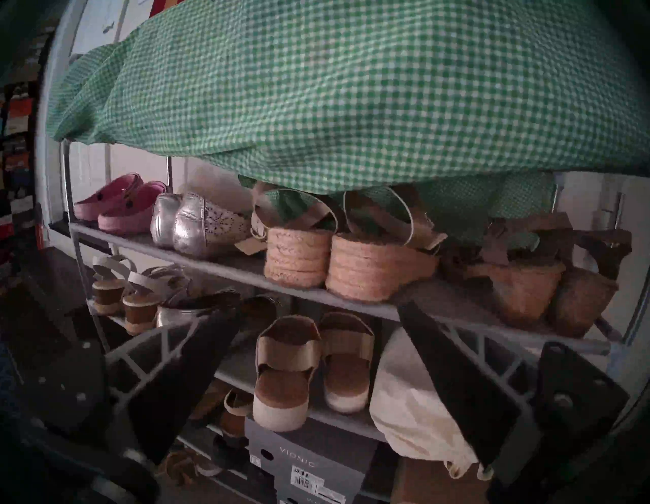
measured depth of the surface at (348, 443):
11.7 in
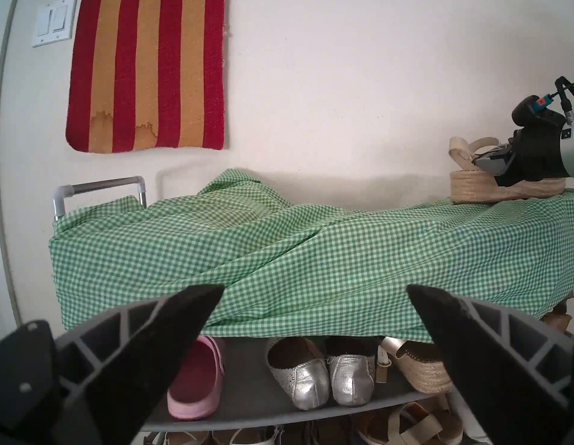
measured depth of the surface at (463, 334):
3.1 in
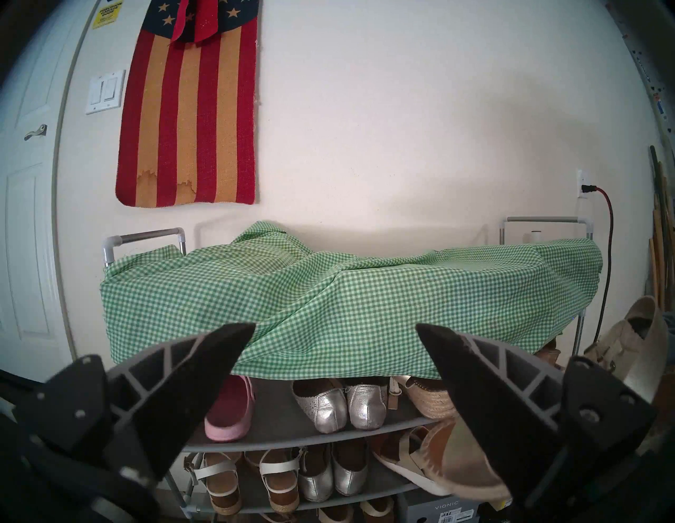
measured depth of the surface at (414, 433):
19.5 in
